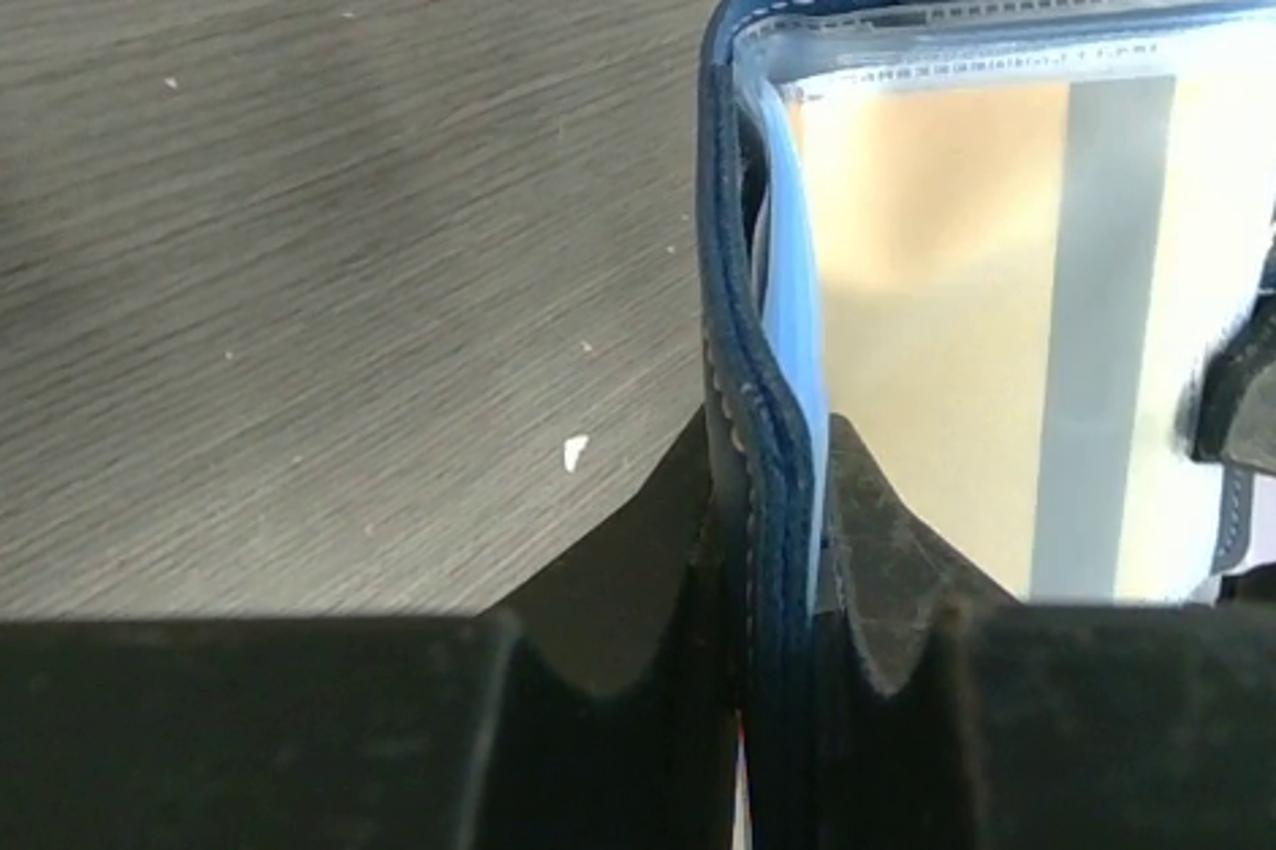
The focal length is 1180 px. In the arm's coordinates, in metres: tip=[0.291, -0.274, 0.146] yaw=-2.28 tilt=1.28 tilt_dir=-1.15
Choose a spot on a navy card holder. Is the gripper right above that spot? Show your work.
Navy card holder: pixel (734, 253)
Going straight down, the gripper lands at: (204, 445)
Offset right in the image ≈ -0.034 m (measured in the arm's xy plane; from this camera angle, the point appears right of the landing spot)
Offset up in the image ≈ 0.014 m
Image right, in the arm's axes = (cos(yaw), sin(yaw)) = (cos(-2.28), sin(-2.28)) = (-0.651, -0.759)
Image up, in the arm's axes = (-sin(yaw), cos(yaw)) = (0.759, -0.651)
Move = offset right × image right + offset up × image up = -0.034 × (-0.651, -0.759) + 0.014 × (0.759, -0.651) = (0.033, 0.017) m
Goal = tip + move = (0.291, -0.274) + (0.033, 0.017) = (0.324, -0.257) m
Distance to move = √(0.033² + 0.017²) = 0.037 m
Lined up (within 0.02 m)? 0.037 ≥ 0.02, so no
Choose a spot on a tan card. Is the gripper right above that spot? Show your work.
Tan card: pixel (940, 305)
Going straight down, the gripper lands at: (204, 445)
Offset right in the image ≈ 0.012 m
Offset up in the image ≈ 0.015 m
Image right, in the arm's axes = (cos(yaw), sin(yaw)) = (cos(-2.28), sin(-2.28)) = (-0.651, -0.759)
Image up, in the arm's axes = (-sin(yaw), cos(yaw)) = (0.759, -0.651)
Move = offset right × image right + offset up × image up = 0.012 × (-0.651, -0.759) + 0.015 × (0.759, -0.651) = (0.004, -0.019) m
Goal = tip + move = (0.291, -0.274) + (0.004, -0.019) = (0.295, -0.293) m
Distance to move = √(0.004² + (-0.019)²) = 0.019 m
Lined up (within 0.02 m)? 0.019 < 0.02, so yes
